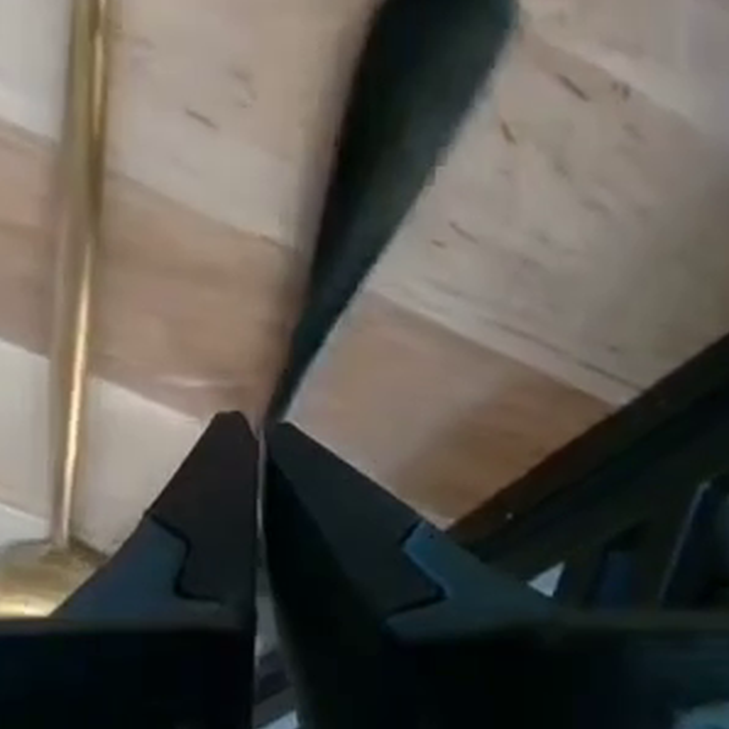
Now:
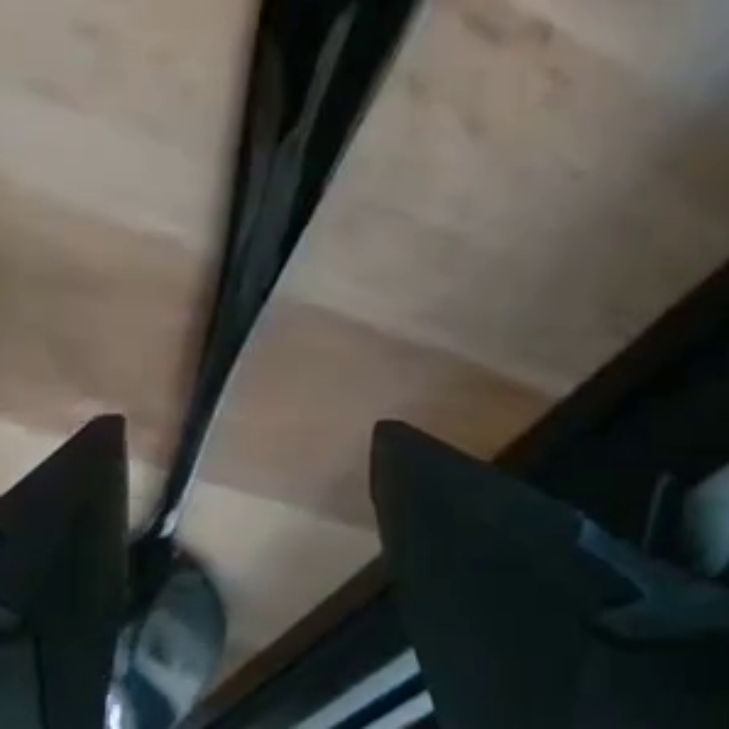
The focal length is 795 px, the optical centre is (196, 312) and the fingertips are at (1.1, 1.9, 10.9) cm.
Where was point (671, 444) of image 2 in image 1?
[711, 456]
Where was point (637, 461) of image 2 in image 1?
[681, 468]
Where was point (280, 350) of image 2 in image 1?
[363, 346]
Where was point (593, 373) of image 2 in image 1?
[647, 387]
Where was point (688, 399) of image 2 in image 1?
out of view
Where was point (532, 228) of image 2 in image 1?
[600, 256]
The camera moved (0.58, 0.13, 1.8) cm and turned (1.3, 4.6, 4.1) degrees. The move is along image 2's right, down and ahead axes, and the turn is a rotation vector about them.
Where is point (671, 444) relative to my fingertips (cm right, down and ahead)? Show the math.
Same point in image 1: (711, 456)
Lens distortion: small, but the parallax is too slight for a reliable depth
Estimated depth ~ 10.4 cm
Right of the camera = (x - centre x) * depth / focal length = (671 - 196) * 10.4 / 795 = 6.2 cm
Down from the camera = (y - centre y) * depth / focal length = (444 - 312) * 10.4 / 795 = 1.7 cm
Offset = (right, down, depth) - fingertips = (6.2, 1.7, 10.4) - (1.1, 1.9, 10.9) = (5.1, -0.2, -0.5) cm
Between the fingers? no
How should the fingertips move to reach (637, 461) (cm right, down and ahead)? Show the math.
Same point in image 1: (681, 468)
Lens distortion: small, but the parallax is too slight for a reliable depth
Estimated depth ~ 10.7 cm
Right of the camera = (x - centre x) * depth / focal length = (637 - 196) * 10.7 / 795 = 5.9 cm
Down from the camera = (y - centre y) * depth / focal length = (461 - 312) * 10.7 / 795 = 2.0 cm
Offset = (right, down, depth) - fingertips = (5.9, 2.0, 10.7) - (1.1, 1.9, 10.9) = (4.8, 0.1, -0.2) cm
Between the fingers? maybe
